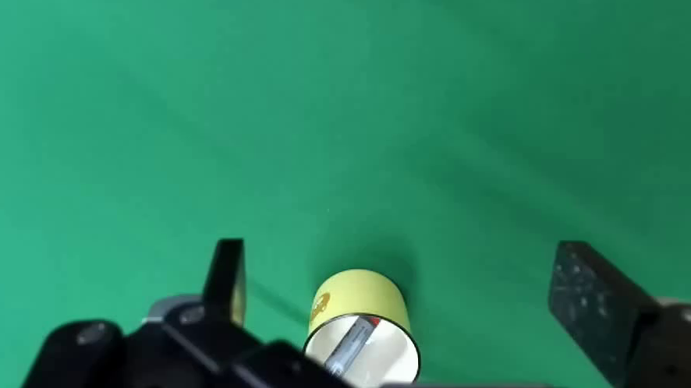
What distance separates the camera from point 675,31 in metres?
0.455

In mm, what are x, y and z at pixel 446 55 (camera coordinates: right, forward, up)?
(78, 459, 109)

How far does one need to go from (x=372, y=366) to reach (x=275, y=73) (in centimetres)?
27.2

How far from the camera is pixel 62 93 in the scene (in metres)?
0.471

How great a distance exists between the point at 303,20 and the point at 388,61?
2.94 inches

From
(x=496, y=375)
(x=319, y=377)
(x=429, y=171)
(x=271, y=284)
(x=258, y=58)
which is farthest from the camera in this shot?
(x=496, y=375)

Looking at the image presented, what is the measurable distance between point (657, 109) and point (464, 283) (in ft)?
0.692

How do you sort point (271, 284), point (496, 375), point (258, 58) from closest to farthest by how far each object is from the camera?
point (258, 58) → point (271, 284) → point (496, 375)

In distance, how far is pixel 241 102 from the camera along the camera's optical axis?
0.473 m

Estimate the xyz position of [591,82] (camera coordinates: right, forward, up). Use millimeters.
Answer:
(191, 468, 88)

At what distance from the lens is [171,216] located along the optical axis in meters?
0.513

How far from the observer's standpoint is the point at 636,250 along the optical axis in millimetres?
522

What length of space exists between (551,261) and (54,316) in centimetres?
47.9

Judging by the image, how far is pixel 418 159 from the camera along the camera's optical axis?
0.490 metres

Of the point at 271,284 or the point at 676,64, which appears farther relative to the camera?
the point at 271,284

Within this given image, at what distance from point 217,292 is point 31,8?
43.0 centimetres

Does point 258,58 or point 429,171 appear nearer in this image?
point 258,58

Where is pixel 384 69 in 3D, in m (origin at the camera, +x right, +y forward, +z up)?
(0.031, 0.463, 0.100)

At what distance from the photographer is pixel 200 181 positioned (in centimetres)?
49.9

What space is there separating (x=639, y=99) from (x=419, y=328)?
0.888 feet

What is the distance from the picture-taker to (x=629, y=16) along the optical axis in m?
0.450

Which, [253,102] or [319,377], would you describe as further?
[253,102]

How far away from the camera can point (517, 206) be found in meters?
0.506
